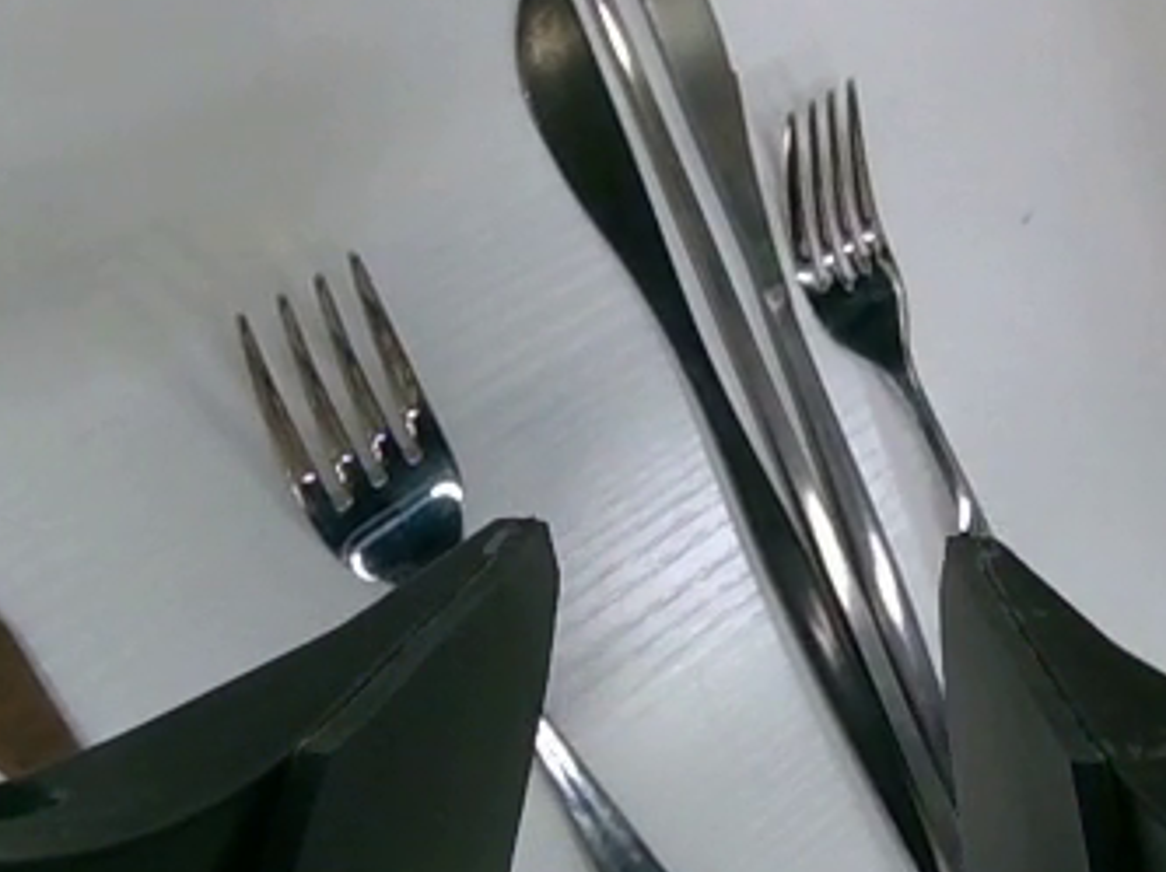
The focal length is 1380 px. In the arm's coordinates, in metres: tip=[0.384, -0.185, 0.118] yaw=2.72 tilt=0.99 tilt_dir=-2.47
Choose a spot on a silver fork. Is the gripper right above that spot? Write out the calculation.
Silver fork: at (383, 506)
Where the gripper would land: (414, 477)
Gap right in the image ≈ -0.006 m
Gap up in the image ≈ -0.005 m
Image right, in the arm's axes = (cos(yaw), sin(yaw)) = (cos(2.72), sin(2.72)) = (-0.912, 0.409)
Image up, in the arm's axes = (-sin(yaw), cos(yaw)) = (-0.409, -0.912)
Move = gap right × image right + gap up × image up = -0.006 × (-0.912, 0.409) + (-0.005) × (-0.409, -0.912) = (0.008, 0.002) m
Target = tip + move = (0.384, -0.185) + (0.008, 0.002) = (0.392, -0.183) m
Distance to move = √(0.008² + 0.002²) = 0.008 m
Lined up (within 0.02 m)? 0.008 < 0.02, so yes
